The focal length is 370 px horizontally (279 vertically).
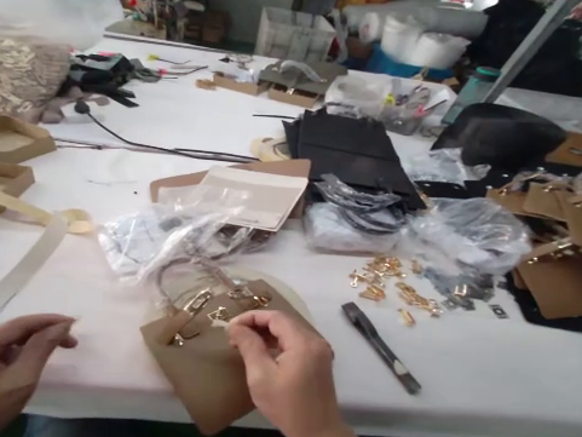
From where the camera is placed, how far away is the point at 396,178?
0.791 meters

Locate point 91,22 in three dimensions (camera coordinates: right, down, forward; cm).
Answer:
(-44.4, -57.7, 80.7)

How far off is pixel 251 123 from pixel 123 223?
569mm

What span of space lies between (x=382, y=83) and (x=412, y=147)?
0.303m

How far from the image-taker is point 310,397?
12.26 inches

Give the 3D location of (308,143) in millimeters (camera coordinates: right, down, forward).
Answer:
(38, -222, 853)

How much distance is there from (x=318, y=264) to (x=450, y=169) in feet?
1.767

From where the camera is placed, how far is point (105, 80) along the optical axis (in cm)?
103.9

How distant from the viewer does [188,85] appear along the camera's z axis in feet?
3.756

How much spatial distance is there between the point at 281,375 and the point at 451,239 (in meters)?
0.445

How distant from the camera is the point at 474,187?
0.878 metres

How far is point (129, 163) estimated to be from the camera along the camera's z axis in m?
0.757

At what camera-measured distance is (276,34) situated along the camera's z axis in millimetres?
2737

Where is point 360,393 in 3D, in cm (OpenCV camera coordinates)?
(8.5, 28.7, 46.9)

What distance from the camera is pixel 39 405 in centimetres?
41.4

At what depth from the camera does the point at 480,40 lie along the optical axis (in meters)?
3.530
